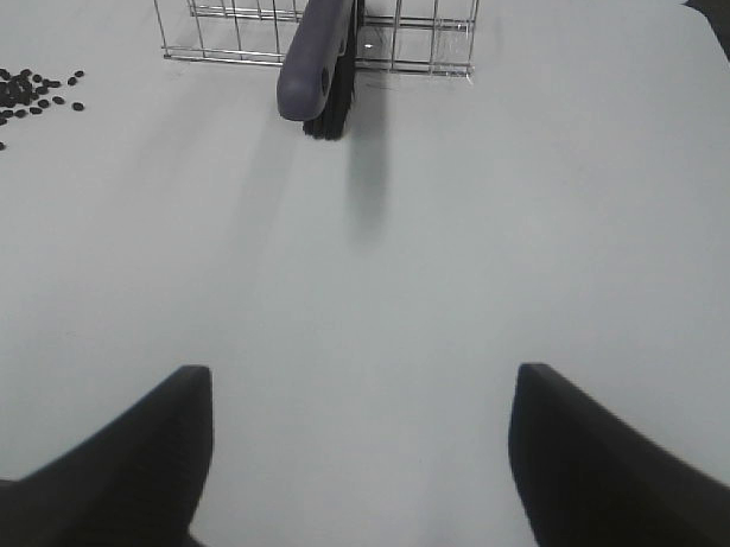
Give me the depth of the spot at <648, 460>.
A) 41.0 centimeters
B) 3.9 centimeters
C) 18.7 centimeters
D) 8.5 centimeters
D
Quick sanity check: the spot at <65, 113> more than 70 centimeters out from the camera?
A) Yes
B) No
B
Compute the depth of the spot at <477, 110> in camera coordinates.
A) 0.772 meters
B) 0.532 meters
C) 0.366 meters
B
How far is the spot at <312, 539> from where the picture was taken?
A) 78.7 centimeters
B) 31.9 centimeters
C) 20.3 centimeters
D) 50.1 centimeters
B
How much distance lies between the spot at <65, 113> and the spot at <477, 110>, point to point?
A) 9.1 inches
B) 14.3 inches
B
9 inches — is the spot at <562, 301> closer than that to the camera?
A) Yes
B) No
B
